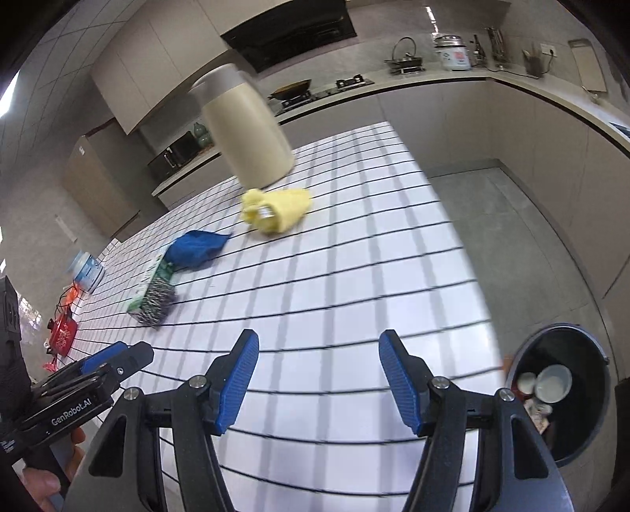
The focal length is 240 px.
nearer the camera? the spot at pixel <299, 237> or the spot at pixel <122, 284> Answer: The spot at pixel <299, 237>.
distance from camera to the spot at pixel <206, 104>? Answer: 32.1 cm.
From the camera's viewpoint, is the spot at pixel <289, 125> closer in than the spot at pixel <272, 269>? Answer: No.
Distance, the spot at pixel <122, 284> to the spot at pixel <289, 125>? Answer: 139.0 cm.
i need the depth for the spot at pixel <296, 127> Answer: 140.6 cm.
